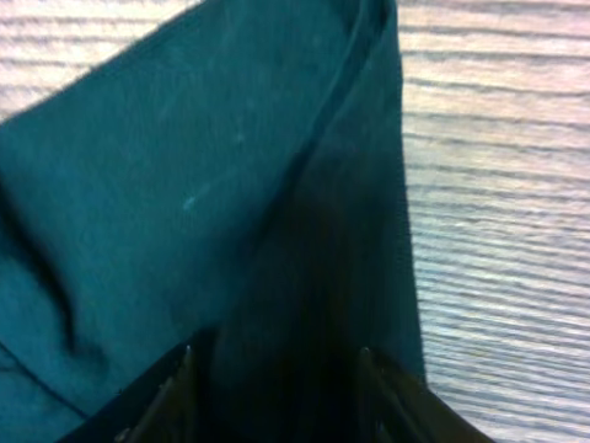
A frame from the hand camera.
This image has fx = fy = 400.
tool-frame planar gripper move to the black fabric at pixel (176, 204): left by 3 centimeters, up by 3 centimeters
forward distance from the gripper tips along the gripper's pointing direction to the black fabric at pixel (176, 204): 3 centimeters
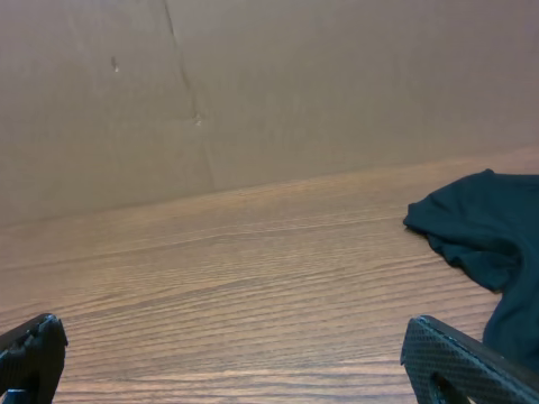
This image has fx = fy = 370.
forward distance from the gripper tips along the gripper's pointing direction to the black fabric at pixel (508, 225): 26 centimeters
